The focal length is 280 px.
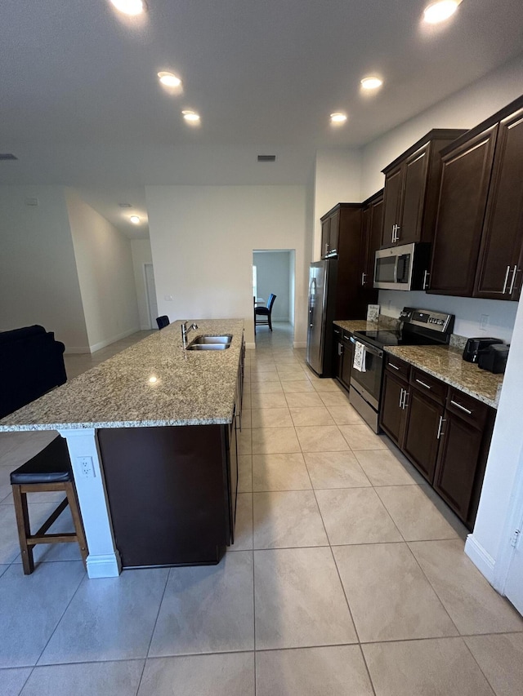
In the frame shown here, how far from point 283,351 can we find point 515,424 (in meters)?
4.53

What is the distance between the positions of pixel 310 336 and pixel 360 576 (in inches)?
133

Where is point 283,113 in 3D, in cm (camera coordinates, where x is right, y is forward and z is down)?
(25, 314, -261)

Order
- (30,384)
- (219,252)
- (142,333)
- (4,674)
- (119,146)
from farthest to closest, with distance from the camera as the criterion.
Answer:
(142,333) → (219,252) → (119,146) → (30,384) → (4,674)

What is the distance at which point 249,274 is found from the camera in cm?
576

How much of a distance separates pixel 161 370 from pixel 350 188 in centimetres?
411

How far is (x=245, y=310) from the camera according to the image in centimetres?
596

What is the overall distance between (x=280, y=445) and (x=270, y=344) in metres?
3.85

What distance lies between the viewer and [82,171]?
15.6ft

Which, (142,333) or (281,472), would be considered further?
(142,333)

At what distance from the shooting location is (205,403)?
4.31ft

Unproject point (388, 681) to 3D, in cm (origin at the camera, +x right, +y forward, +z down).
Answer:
(46, 103, 122)

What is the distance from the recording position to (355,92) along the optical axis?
2742 millimetres

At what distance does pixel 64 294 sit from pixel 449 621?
6.88 meters

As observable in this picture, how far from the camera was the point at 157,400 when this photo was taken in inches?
53.5

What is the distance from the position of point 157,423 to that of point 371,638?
124cm

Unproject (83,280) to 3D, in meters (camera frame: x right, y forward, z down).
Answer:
(-3.64, 5.78, -1.39)

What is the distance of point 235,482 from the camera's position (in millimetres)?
1765

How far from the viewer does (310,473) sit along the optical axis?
213cm

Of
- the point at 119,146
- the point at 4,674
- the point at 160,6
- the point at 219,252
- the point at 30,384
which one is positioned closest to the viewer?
the point at 4,674

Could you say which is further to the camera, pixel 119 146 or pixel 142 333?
pixel 142 333

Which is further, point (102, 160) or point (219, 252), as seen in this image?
point (219, 252)

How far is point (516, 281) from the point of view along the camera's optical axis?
1562mm
